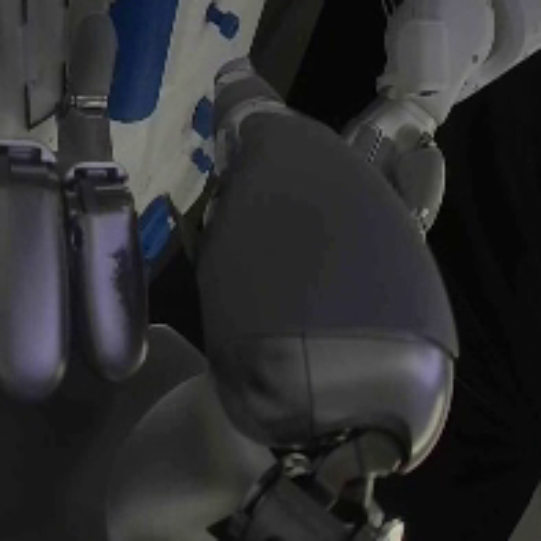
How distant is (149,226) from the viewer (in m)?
0.31

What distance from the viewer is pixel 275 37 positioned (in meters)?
0.39

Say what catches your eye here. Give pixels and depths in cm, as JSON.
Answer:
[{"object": "block", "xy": [144, 28], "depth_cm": 11.1}]

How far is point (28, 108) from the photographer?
10.2cm

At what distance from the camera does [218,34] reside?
22.9 centimetres

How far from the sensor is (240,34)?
27.0 cm

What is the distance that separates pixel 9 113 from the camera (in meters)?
0.10
